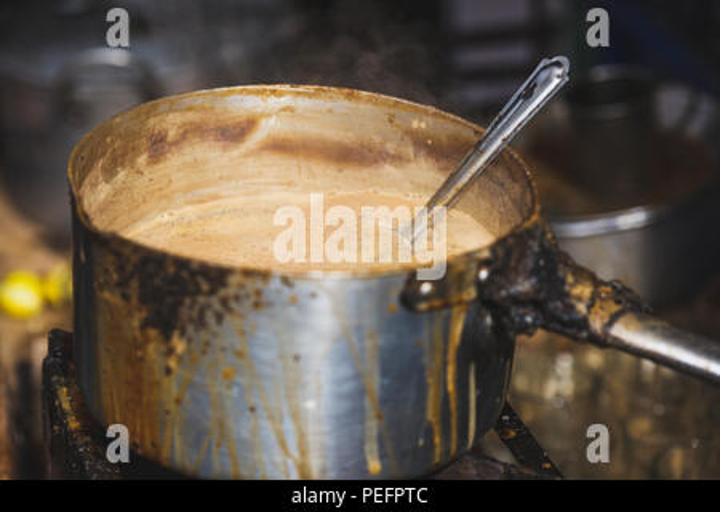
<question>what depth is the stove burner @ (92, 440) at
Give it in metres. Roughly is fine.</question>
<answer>0.70 metres</answer>
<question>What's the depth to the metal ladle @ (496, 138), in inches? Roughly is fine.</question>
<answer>26 inches</answer>
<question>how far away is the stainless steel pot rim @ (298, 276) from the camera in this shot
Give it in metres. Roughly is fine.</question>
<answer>0.57 metres</answer>
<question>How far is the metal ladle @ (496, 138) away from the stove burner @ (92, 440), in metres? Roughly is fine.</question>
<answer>0.26 metres</answer>
